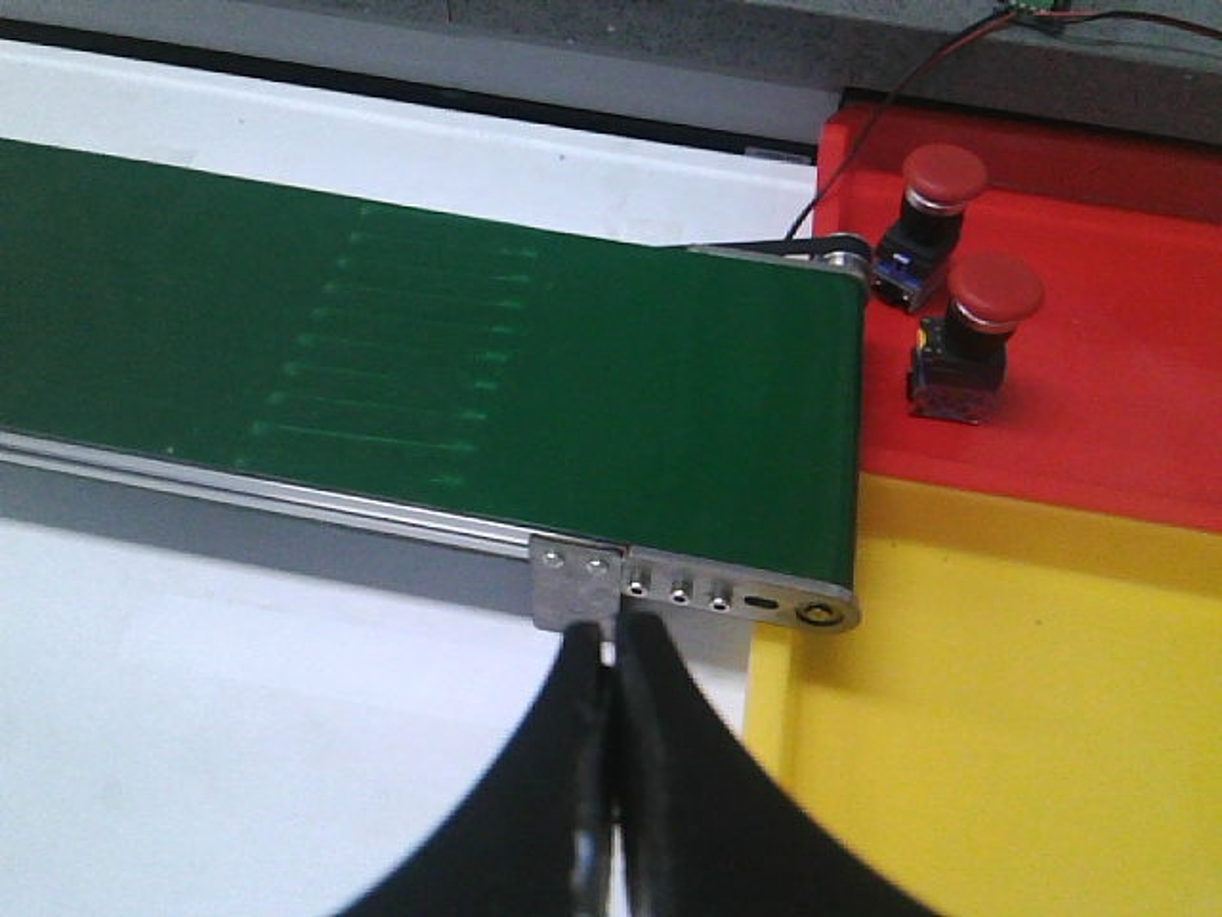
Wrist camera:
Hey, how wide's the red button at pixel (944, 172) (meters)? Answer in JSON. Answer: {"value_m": 0.036}
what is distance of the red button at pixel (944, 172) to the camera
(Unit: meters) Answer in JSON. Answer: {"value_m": 0.432}
